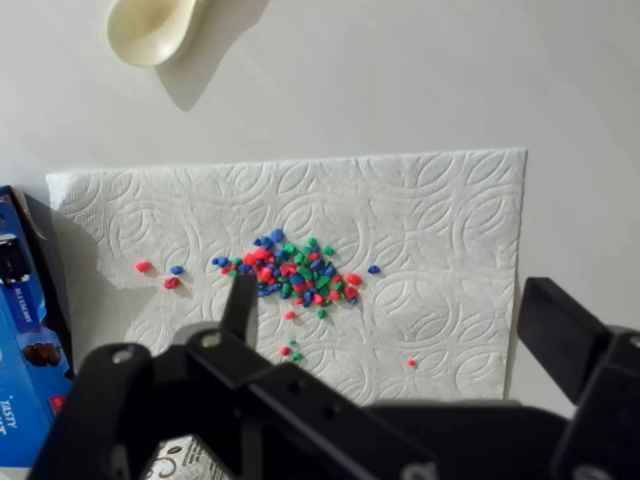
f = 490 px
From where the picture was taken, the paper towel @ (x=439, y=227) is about 28.8 centimetres away.
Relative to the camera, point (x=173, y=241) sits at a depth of 30.6 centimetres.
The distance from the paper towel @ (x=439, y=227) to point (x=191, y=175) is 14.8 centimetres.
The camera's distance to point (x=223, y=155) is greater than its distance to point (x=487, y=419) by 18.9 centimetres.
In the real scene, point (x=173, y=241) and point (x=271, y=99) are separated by 10.9 centimetres, point to point.
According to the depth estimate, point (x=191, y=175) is 28.6 centimetres from the camera.
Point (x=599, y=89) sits 25.1 centimetres from the camera.
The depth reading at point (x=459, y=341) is 31.7 centimetres.
